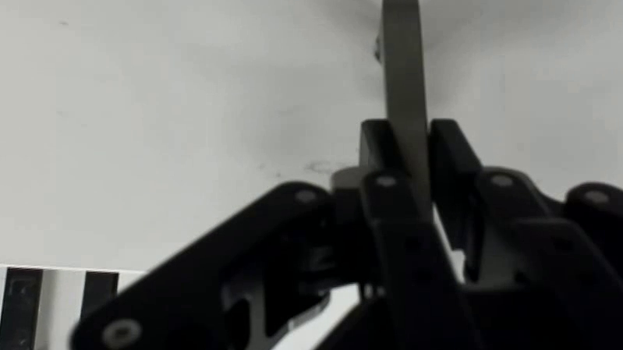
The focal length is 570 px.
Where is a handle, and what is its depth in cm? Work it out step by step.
Pixel: (402, 59)
Edges: (385, 103), (425, 100)
Apparent size = √((425 − 385)² + (103 − 100)²) = 40 px
Physical size ≈ 1.2 cm
Depth = focal length × physical size ÷ apparent size = 570 × 1.2 ÷ 40 = 17.1 cm
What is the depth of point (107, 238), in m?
0.20
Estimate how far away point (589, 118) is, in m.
0.20
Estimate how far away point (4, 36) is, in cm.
21.8
